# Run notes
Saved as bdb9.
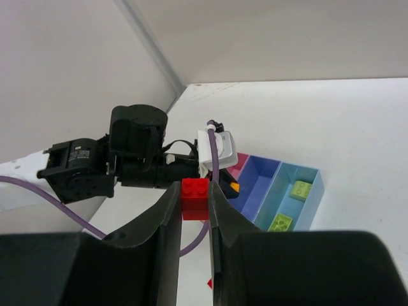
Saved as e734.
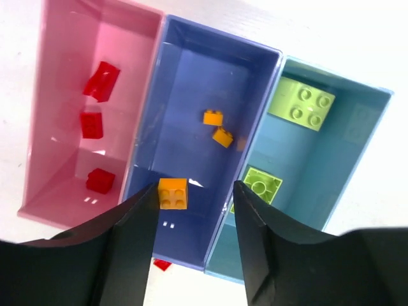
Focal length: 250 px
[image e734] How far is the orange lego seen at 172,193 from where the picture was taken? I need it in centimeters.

14.4 cm

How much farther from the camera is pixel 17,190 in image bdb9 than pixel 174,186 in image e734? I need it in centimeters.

17.0 cm

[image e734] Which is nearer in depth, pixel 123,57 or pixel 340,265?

pixel 340,265

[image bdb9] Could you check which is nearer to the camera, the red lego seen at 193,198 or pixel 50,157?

the red lego seen at 193,198

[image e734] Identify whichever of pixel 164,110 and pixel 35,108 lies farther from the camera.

pixel 164,110

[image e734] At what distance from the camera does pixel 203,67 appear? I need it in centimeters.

22.0 cm

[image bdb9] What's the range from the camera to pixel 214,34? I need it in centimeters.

74.2 cm

